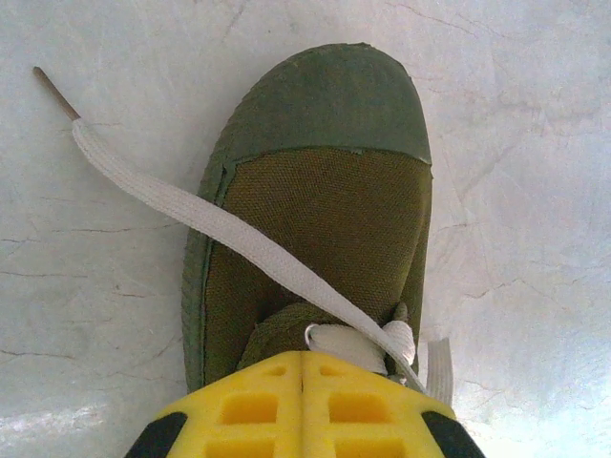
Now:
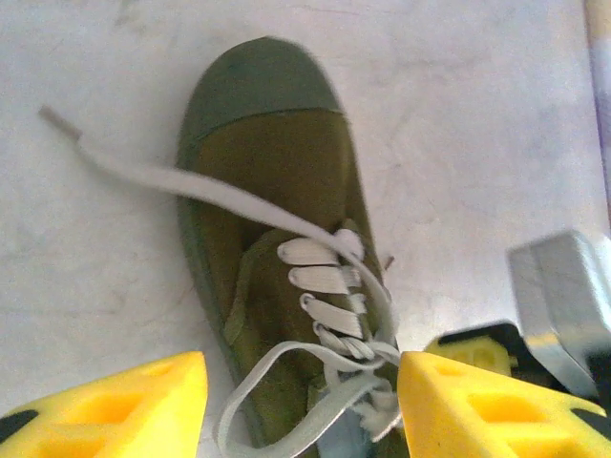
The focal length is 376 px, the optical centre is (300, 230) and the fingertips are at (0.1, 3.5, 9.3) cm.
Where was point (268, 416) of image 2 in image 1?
out of view
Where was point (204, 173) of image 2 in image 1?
[233, 210]
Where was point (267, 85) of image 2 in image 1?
[347, 109]
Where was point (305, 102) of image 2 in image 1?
[389, 142]
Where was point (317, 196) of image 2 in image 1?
[373, 269]
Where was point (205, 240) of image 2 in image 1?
[211, 298]
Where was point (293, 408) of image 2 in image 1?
out of view
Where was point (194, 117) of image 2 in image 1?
[240, 130]
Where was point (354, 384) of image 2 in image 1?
out of view
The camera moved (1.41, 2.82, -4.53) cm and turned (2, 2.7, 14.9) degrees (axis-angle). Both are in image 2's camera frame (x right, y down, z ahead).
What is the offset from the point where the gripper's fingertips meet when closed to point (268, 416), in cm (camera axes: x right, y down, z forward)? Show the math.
Same point in image 1: out of view, so can't triangulate
Estimated depth ≈ 16.7 cm
Right of the camera = (x - centre x) * depth / focal length = (268 - 300) * 16.7 / 376 = -1.4 cm
Down from the camera = (y - centre y) * depth / focal length = (416 - 230) * 16.7 / 376 = 8.3 cm
From the fingertips = (right, down, depth) - fingertips = (-1.4, 8.3, 16.7) - (0.1, 3.5, 9.3) = (-1.5, 4.8, 7.4) cm
Between the fingers? no
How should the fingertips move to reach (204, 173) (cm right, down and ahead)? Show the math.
Same point in image 1: (233, 210)
Lens distortion: small
Without the rotation = (233, 210) rotated by (-2, -2.7, -14.9) degrees = (214, 243)
Parallax in y = 243 - 173 = 70 px
Pixels from centre = 243 - 230 = 13 px
Depth = (focal length * move down - pixels from centre * move ahead) / parallax = (376 * 2.82 - 13 * (-4.53)) / 70 = (1060.32 - (-58.89)) / 70 = 1119.21 / 70 = 16.0 cm
Right of the camera = (x - centre x) * depth / focal length = (204 - 300) * 16.0 / 376 = -4.1 cm
Down from the camera = (y - centre y) * depth / focal length = (173 - 230) * 16.0 / 376 = -2.4 cm
From the fingertips = (right, down, depth) - fingertips = (-4.1, -2.4, 16.0) - (0.1, 3.5, 9.3) = (-4.2, -5.9, 6.7) cm
Between the fingers? no
